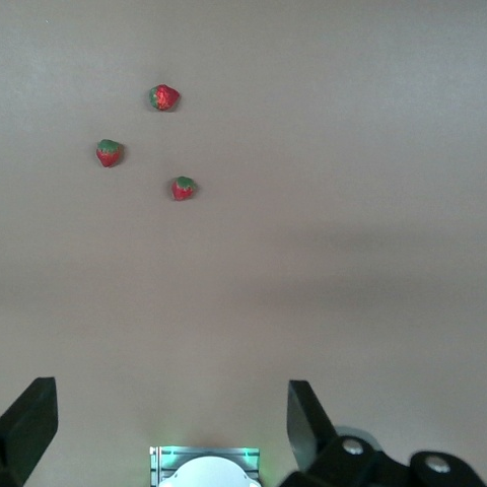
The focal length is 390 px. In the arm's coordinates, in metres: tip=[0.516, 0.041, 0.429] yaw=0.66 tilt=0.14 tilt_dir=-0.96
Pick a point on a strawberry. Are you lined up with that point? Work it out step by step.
Strawberry: at (164, 96)
Where the gripper would land: (193, 212)
Error right in the image ≈ -0.036 m
Error up in the image ≈ 0.159 m
Image right, in the arm's axes = (cos(yaw), sin(yaw)) = (cos(0.66), sin(0.66)) = (0.790, 0.613)
Image up, in the arm's axes = (-sin(yaw), cos(yaw)) = (-0.613, 0.790)
Move = error right · image right + error up · image up = -0.036 · (0.790, 0.613) + 0.159 · (-0.613, 0.790) = (-0.126, 0.104) m
New position = tip + move = (0.516, 0.041) + (-0.126, 0.104) = (0.390, 0.145) m
Distance to move = √((-0.126)² + 0.104²) = 0.163 m
Lined up (within 0.02 m)? 0.163 ≥ 0.02, so no
